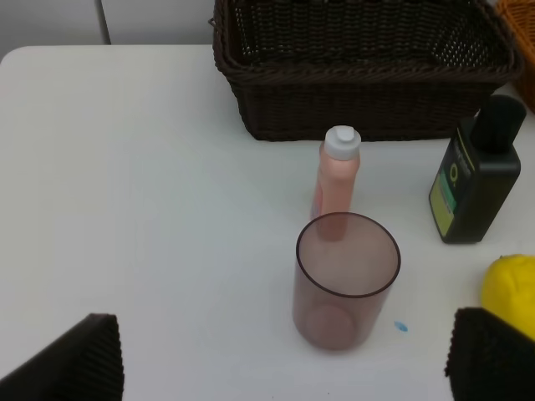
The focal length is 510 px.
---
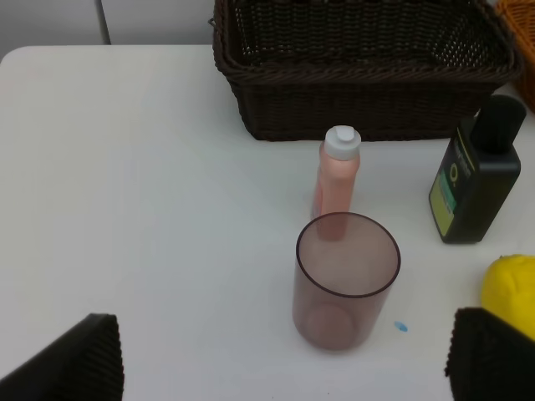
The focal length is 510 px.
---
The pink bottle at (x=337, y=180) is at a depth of 41 centimeters.
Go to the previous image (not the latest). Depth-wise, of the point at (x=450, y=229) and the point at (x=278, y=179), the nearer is the point at (x=450, y=229).
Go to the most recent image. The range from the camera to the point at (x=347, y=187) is 42 centimeters.
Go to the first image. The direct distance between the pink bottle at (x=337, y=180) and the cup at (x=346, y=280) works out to 8 centimeters.
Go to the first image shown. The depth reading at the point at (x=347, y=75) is 48 centimeters.
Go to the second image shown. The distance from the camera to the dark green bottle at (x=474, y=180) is 40 centimeters.
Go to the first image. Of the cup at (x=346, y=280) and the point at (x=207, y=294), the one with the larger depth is the point at (x=207, y=294).
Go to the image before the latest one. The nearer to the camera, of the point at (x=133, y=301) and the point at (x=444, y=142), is the point at (x=133, y=301).
